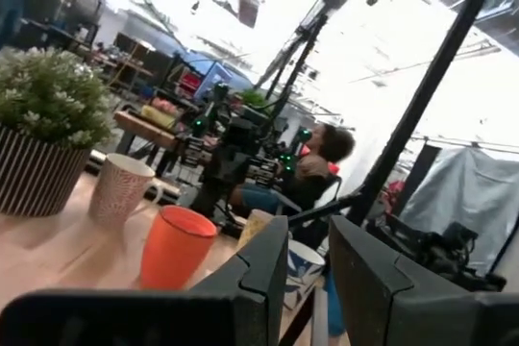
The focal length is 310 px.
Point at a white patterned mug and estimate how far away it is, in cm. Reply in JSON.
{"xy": [126, 176], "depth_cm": 51.6}
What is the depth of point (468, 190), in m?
2.617
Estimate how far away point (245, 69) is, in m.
4.843
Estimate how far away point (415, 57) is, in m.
3.797
